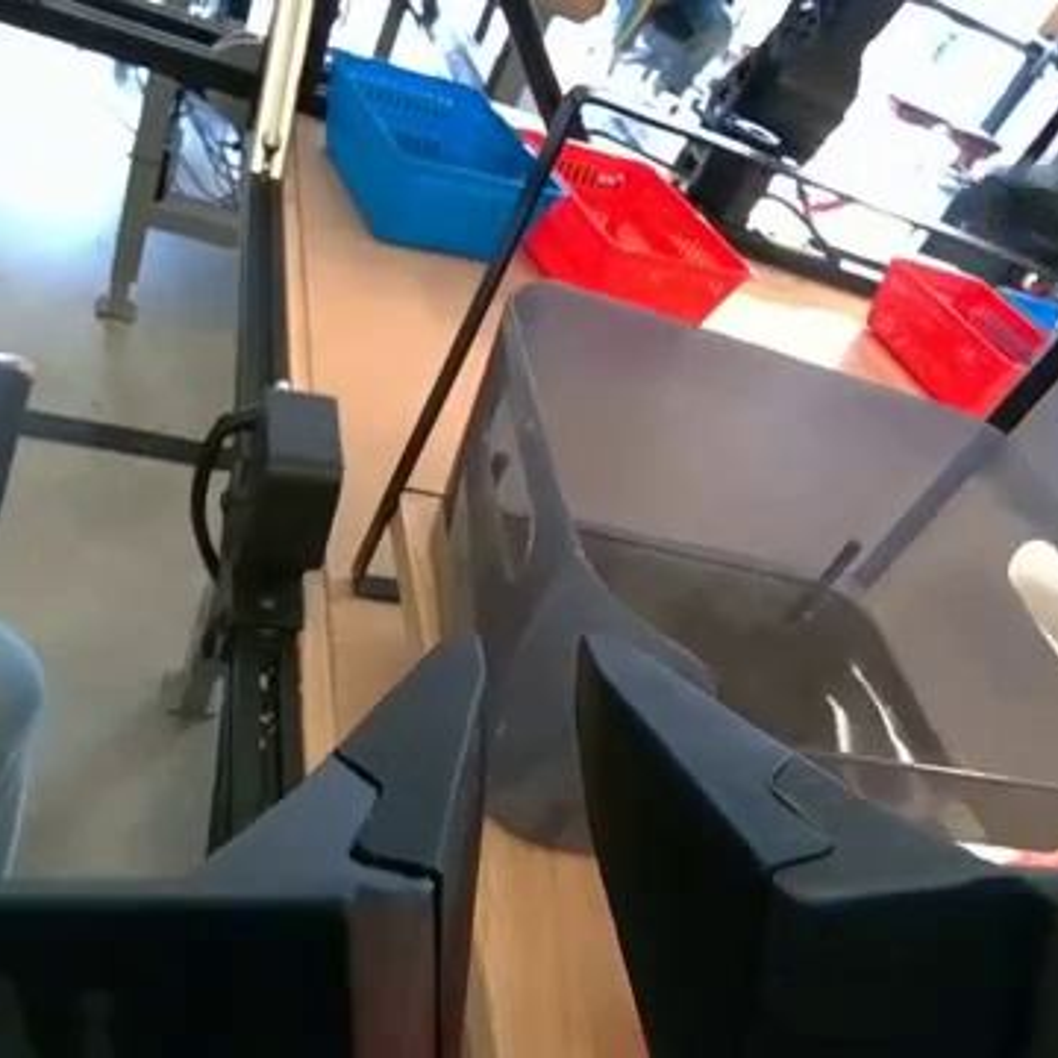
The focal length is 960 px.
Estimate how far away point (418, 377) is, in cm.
47.1
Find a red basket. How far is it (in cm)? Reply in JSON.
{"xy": [621, 265], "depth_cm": 56.5}
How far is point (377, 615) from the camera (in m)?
0.33
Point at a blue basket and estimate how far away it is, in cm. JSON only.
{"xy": [445, 189], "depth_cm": 54.9}
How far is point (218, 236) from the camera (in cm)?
196.4
